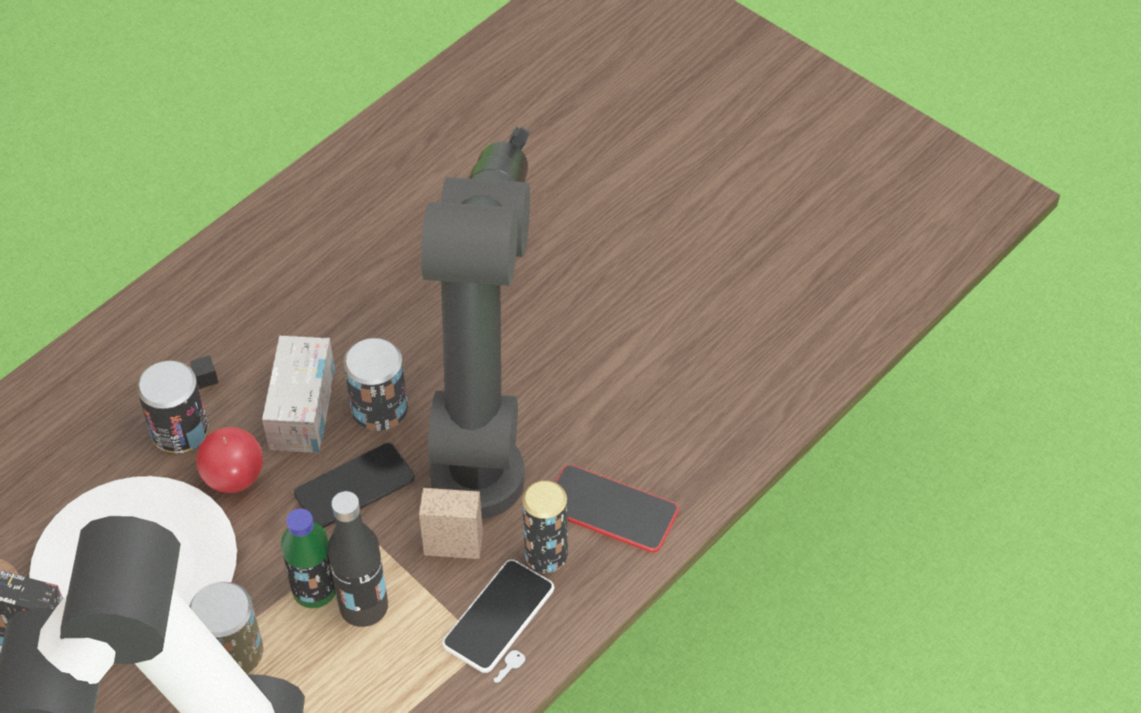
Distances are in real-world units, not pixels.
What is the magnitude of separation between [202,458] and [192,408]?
0.228 feet

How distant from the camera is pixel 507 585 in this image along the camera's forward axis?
2.421 m

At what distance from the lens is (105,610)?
187.0cm

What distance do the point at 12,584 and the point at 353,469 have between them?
479 millimetres

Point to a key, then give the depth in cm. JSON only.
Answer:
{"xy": [511, 664], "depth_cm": 236.2}

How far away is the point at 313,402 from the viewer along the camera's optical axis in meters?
2.515

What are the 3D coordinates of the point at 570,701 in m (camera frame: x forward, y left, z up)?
(3.290, -0.001, -0.575)

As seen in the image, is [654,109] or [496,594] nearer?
[496,594]

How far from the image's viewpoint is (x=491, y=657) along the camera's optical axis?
2.362m

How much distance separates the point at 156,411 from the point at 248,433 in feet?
0.384

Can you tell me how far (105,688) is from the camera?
235.1 centimetres

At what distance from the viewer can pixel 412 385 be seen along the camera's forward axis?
8.585ft

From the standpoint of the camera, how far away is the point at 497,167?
243.4 cm

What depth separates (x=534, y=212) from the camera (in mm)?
2798

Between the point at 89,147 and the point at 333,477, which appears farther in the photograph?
the point at 89,147

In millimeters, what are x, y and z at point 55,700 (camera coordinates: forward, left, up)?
(1893, 493, -329)

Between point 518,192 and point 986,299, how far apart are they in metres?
1.696
